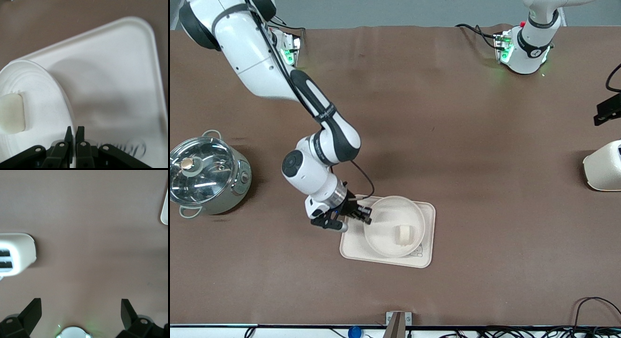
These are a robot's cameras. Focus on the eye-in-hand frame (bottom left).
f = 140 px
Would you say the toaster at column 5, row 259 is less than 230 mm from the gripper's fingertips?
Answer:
nope
